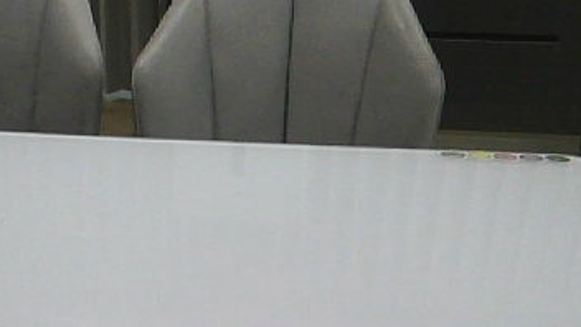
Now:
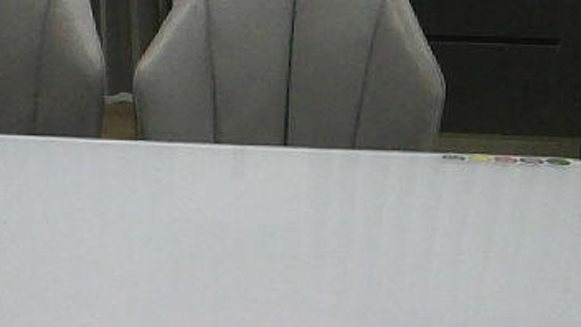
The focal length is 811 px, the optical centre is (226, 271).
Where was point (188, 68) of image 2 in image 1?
[187, 65]
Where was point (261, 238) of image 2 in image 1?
[260, 236]
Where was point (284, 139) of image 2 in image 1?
[283, 136]
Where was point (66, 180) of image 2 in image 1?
[64, 178]
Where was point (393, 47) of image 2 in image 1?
[392, 43]
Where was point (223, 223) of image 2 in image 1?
[222, 221]
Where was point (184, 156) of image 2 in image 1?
[182, 153]
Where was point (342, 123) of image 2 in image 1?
[341, 120]
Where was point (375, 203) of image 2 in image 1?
[374, 201]
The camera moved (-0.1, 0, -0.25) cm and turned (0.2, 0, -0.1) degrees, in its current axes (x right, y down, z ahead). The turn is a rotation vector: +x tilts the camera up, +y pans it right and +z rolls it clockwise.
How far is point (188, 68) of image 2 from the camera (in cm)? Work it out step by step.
Match in image 1: (187, 65)
Lens distortion: small
Without the rotation = (187, 65) rotated by (-0.2, 0, 0.1) degrees = (187, 68)
Parallax in x = 187 - 188 = -1 px, too small to triangulate
Estimated depth ≈ 126.3 cm
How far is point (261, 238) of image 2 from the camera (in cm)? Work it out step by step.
Match in image 1: (260, 236)
Lens distortion: small
Without the rotation = (260, 236) rotated by (-0.2, 0, 0.1) degrees = (260, 239)
Parallax in x = 260 - 261 = -1 px, too small to triangulate
Estimated depth ≈ 67.1 cm
